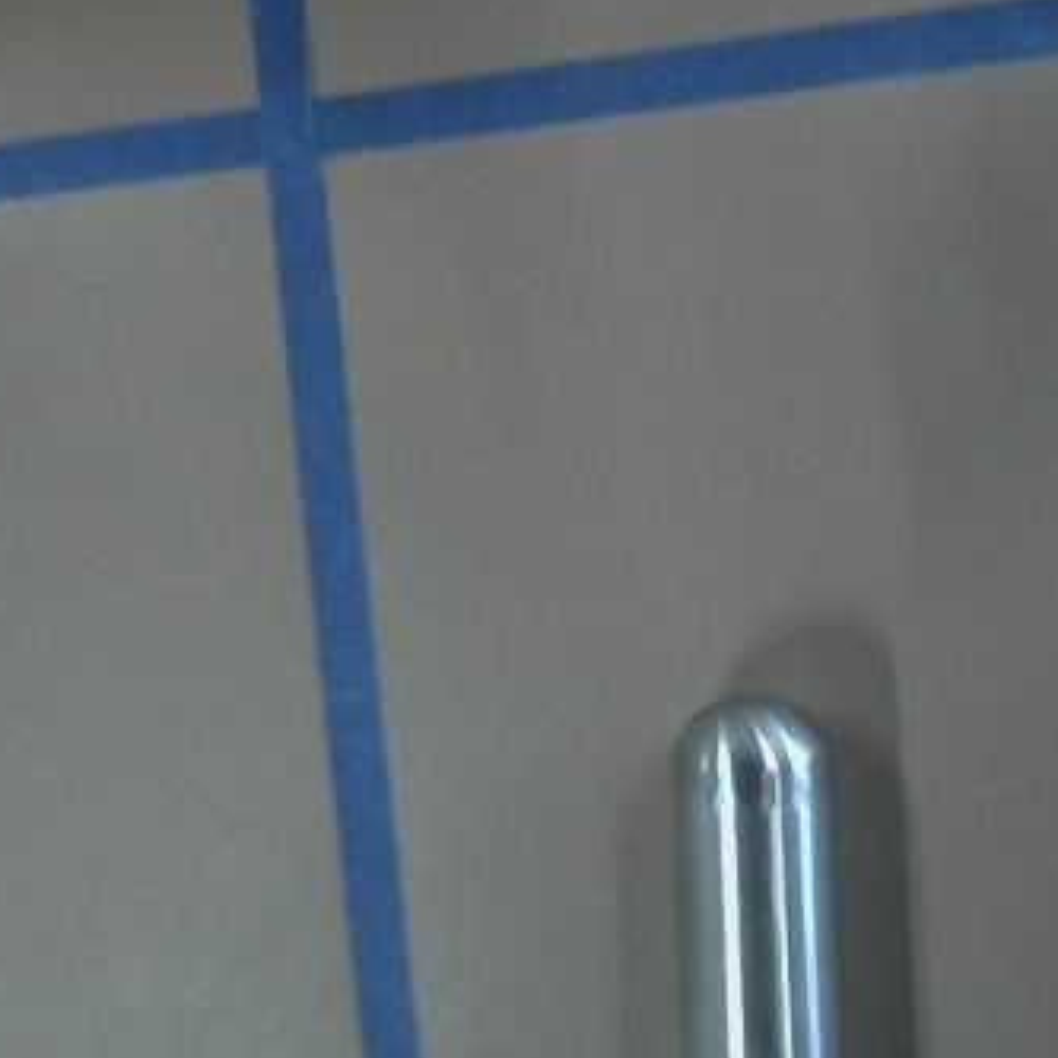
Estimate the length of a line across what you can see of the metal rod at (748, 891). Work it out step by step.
Actual size ≈ 2.2 cm
Opposite edges: (684, 894), (830, 889)
Size in the image = √((830 − 684)² + (894 − 889)²) = 146 px
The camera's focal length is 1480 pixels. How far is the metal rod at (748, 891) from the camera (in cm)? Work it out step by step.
Distance from the camera = focal length × actual size / size in the image = 1480 × 2.2 / 146 = 22.3 cm
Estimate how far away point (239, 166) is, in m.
0.244
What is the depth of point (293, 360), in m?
0.242
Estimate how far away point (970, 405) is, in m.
0.229
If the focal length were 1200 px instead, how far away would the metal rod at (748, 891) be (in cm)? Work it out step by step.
Distance from the camera = focal length × actual size / size in the image = 1200 × 2.2 / 146 = 18.1 cm
